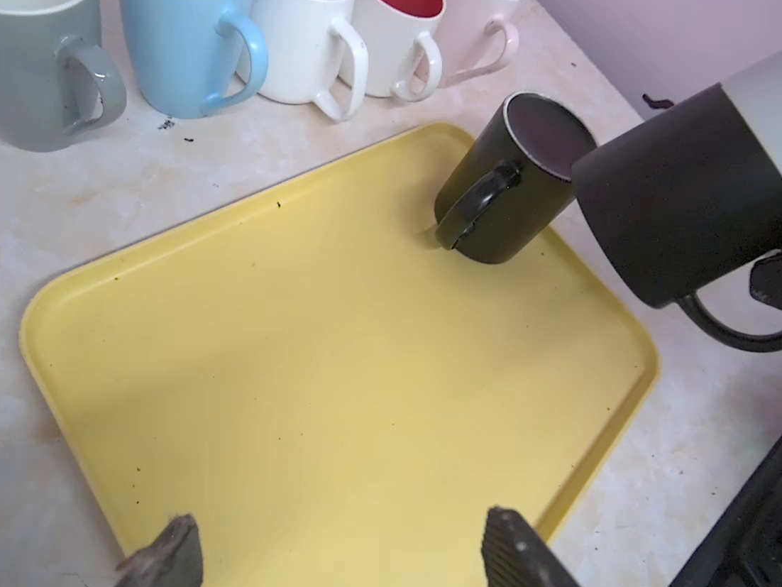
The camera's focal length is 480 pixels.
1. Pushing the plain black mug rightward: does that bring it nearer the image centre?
no
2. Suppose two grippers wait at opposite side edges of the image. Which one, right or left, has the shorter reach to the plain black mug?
right
